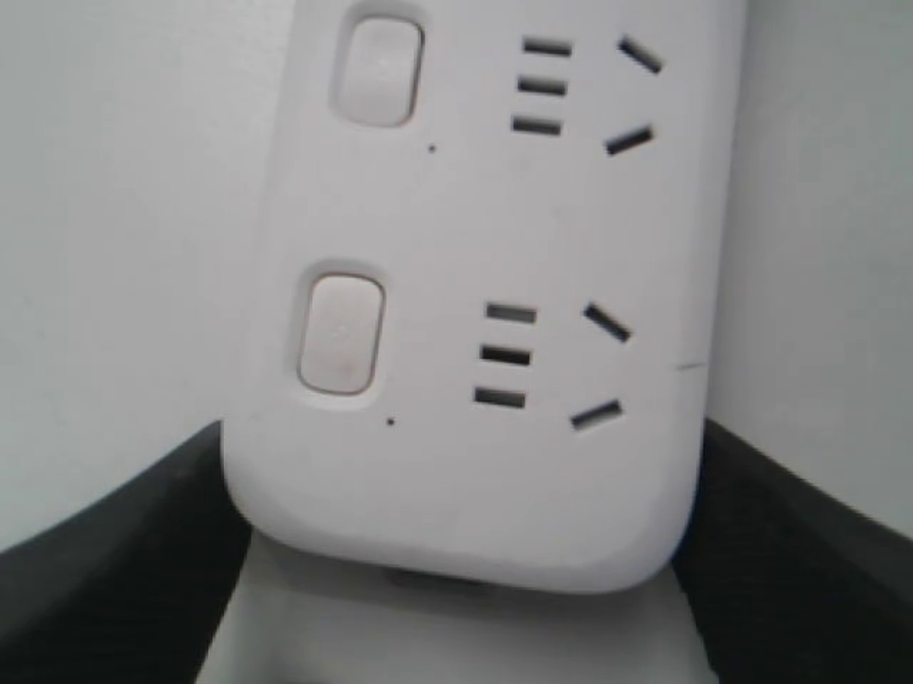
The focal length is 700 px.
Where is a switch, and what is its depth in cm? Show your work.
Position in the image: (347, 302)
Edges: (332, 393), (350, 276)
Apparent size = √((350 - 332)² + (393 - 276)²) = 118 px
Actual size ≈ 1.7 cm
Depth = focal length × actual size / apparent size = 700 × 1.7 / 118 = 10.1 cm
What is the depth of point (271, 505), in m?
0.097
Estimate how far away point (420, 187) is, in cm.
10.3
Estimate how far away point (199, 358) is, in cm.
13.2
